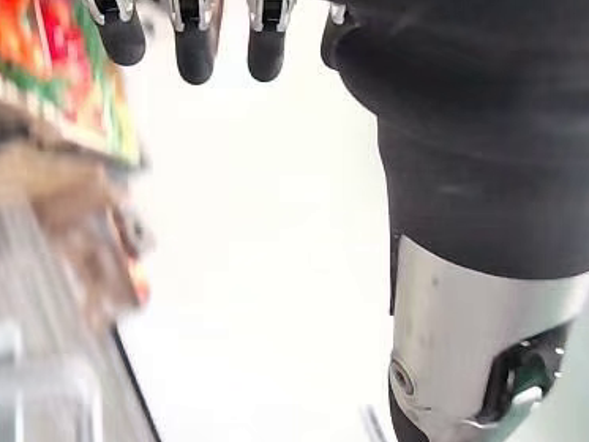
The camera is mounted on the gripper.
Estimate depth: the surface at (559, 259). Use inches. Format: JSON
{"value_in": 2.9}
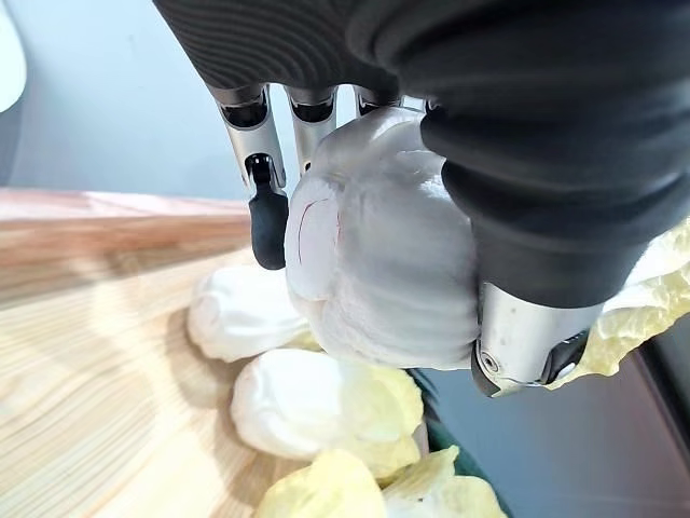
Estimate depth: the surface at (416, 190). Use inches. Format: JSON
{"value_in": 3.4}
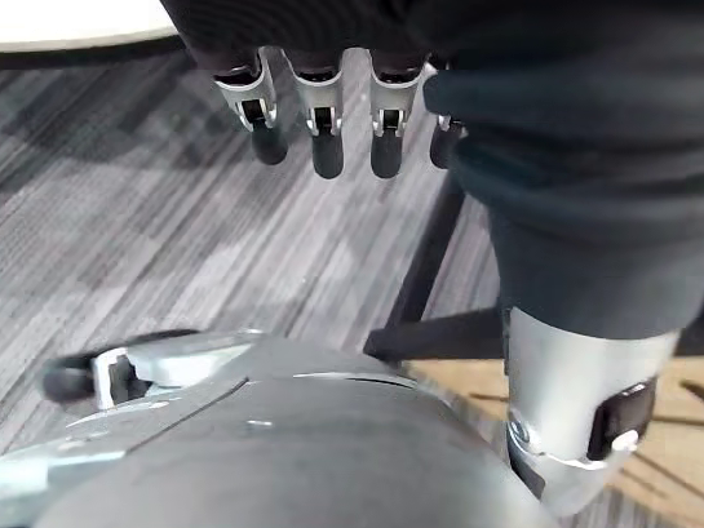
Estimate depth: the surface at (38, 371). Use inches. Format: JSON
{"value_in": 18.6}
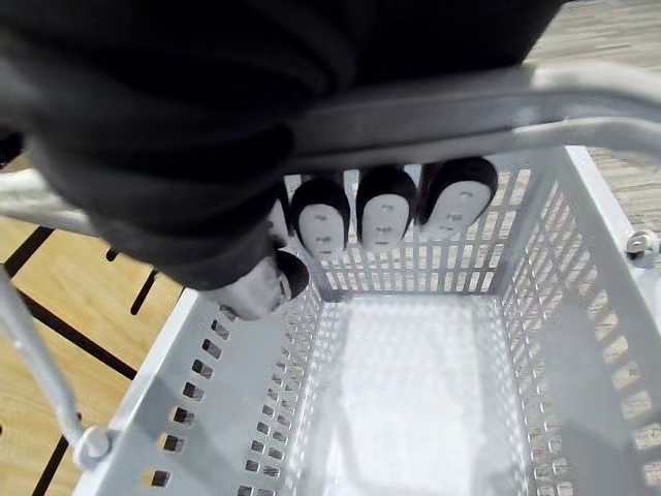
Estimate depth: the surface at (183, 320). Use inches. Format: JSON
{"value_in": 7.5}
